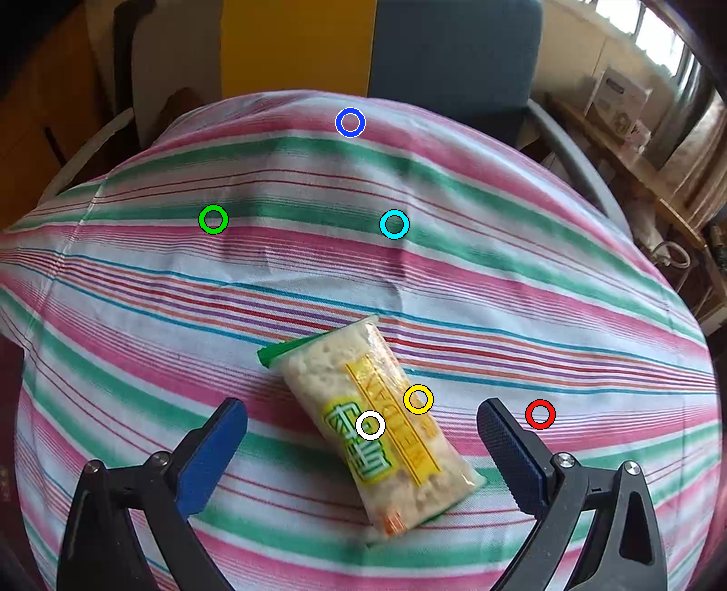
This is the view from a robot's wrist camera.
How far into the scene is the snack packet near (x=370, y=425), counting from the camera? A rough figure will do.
10 centimetres.
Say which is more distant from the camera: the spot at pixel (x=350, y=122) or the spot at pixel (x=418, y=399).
The spot at pixel (x=350, y=122).
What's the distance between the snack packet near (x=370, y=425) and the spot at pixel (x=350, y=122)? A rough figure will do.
18 centimetres.
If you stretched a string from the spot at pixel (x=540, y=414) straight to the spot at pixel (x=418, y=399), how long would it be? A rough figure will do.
8 centimetres.
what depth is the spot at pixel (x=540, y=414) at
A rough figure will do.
13 centimetres.
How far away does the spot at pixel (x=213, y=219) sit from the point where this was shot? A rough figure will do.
16 centimetres.
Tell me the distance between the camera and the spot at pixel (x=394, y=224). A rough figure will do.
16 centimetres.
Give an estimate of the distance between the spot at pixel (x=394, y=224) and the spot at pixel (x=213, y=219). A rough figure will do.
12 centimetres.
